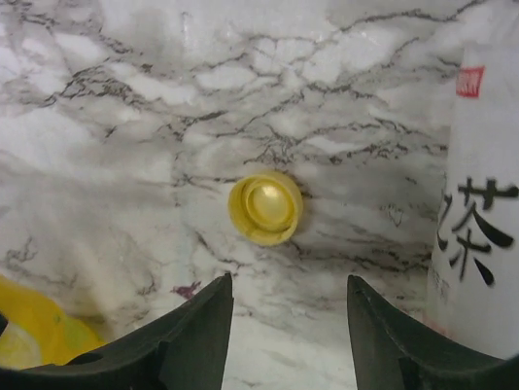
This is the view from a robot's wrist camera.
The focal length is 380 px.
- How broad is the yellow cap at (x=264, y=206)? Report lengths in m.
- Roughly 0.032 meters.
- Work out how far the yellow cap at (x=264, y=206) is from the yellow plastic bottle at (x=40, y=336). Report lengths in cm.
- Roughly 11.8 centimeters.
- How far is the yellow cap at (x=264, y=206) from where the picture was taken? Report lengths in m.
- Roughly 0.165 meters.
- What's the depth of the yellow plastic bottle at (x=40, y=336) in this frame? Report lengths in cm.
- Roughly 17.1 centimeters.
